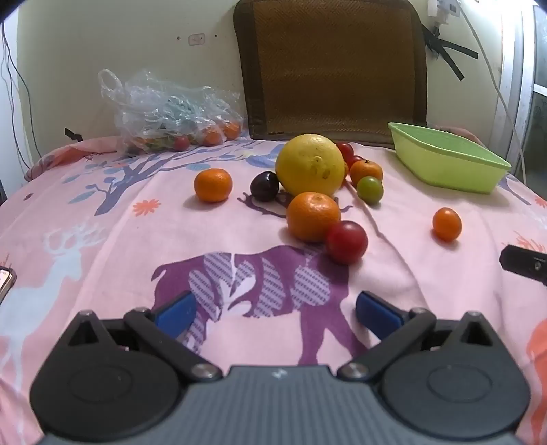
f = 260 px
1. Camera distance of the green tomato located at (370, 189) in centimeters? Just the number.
23.0
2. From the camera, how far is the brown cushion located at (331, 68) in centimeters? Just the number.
40.3
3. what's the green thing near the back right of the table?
a green bowl
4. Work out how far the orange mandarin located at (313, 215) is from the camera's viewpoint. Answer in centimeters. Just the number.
17.8
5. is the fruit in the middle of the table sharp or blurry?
fairly sharp
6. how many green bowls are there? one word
one
